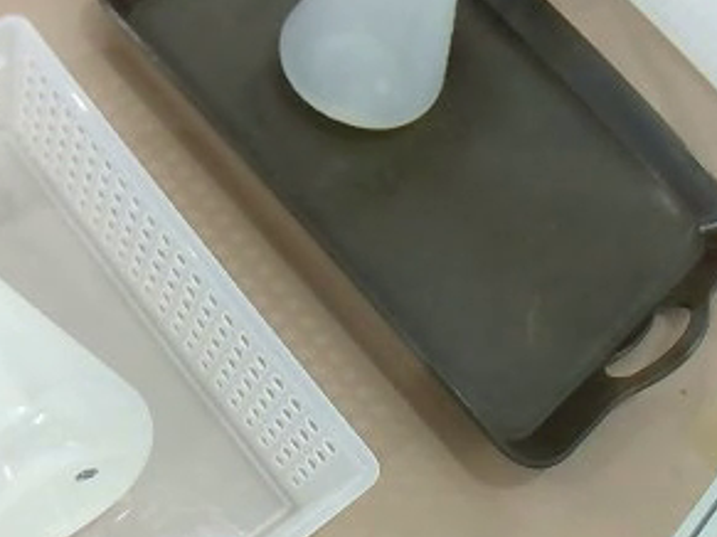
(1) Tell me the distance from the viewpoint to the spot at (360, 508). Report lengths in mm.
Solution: 433 millimetres
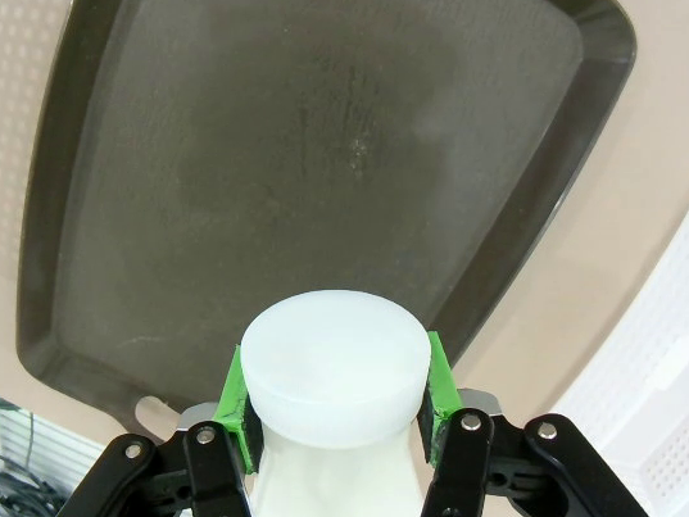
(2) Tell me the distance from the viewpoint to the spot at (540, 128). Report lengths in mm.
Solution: 249 millimetres
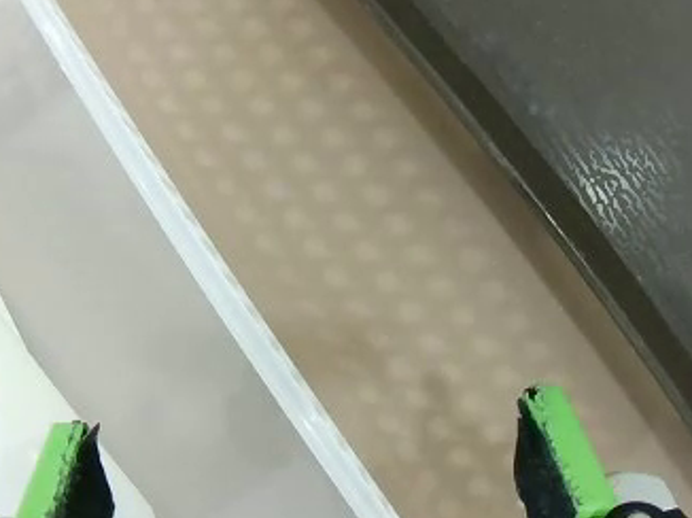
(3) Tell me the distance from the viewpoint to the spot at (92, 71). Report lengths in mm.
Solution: 184 millimetres
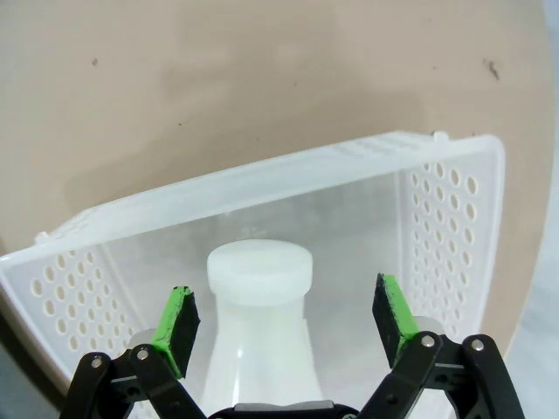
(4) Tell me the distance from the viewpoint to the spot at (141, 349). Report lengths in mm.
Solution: 93 millimetres
